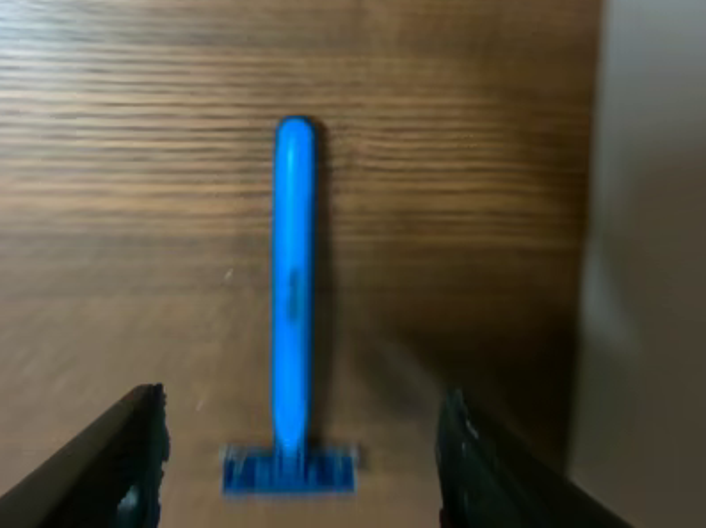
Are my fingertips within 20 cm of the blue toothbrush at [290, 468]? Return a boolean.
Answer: true
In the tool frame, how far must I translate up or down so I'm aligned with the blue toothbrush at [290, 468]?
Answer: down 7.3 cm
